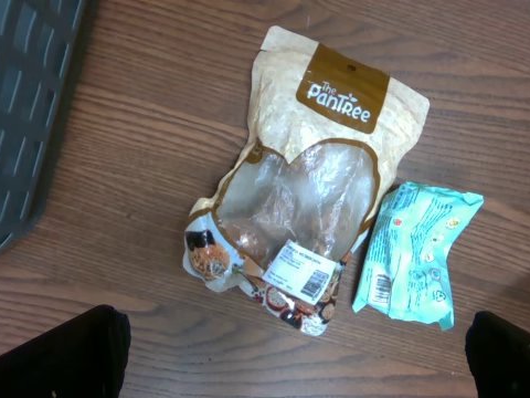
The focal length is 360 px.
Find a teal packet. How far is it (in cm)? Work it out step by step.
Position in the image: (427, 213)
Edge pixels: (402, 319), (434, 187)
Span in the image = sqrt((434 - 402)^2 + (319 - 187)^2) = 136 px
Real span: about 11.1 cm
Distance from the camera = focal length * real span / span in the image = 360 * 11.1 / 136 = 29.4 cm
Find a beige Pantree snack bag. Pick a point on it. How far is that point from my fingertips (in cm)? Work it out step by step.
Where the fingertips would meet: pixel (291, 327), depth: about 9.5 cm
Beige Pantree snack bag: pixel (275, 233), depth: about 27.6 cm
Ahead = object depth - fingertip depth = 27.6 - 9.5 = 18.1 cm
Right of the fingertips: about -1.4 cm
Down from the fingertips: about -0.8 cm
Distance = sqrt(ahead^2 + right^2 + down^2) = sqrt(18.1^2 + (-1.4)^2 + (-0.8)^2) = 18.2 cm
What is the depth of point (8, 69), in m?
0.196
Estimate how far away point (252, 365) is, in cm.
30.6
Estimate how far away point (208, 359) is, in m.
0.303
